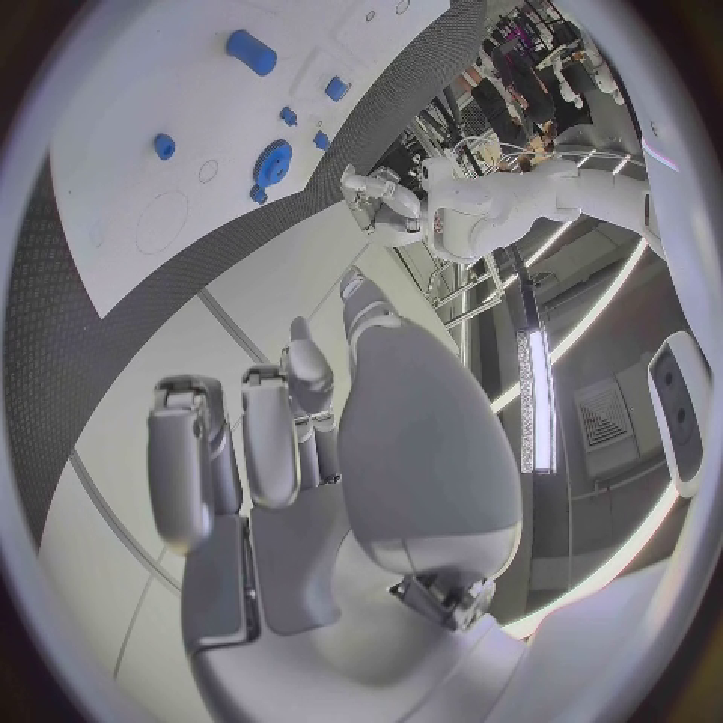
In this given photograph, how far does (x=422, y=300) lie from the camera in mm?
1343

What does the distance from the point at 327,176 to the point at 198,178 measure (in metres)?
0.37

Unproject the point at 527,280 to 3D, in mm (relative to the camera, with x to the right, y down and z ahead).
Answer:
(619, -232, 551)

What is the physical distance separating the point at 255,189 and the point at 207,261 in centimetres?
12.1

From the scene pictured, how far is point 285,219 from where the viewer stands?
417 mm

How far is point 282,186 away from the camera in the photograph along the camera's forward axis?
0.946 ft

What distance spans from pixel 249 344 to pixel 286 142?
940mm

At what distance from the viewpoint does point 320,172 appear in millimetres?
365

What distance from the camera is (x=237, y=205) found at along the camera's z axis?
226mm

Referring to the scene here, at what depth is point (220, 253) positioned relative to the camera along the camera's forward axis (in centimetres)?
28.3

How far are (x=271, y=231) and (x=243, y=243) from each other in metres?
0.10

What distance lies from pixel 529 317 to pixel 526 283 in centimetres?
10.9

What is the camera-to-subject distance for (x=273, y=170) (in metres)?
0.20

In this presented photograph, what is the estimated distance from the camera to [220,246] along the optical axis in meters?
0.27

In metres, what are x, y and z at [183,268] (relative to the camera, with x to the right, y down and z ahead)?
(-0.237, -0.103, 0.209)

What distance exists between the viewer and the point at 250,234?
13.06 inches

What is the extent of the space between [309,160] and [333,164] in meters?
0.12

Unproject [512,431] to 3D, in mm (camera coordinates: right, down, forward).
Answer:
(1729, 613, 1789)
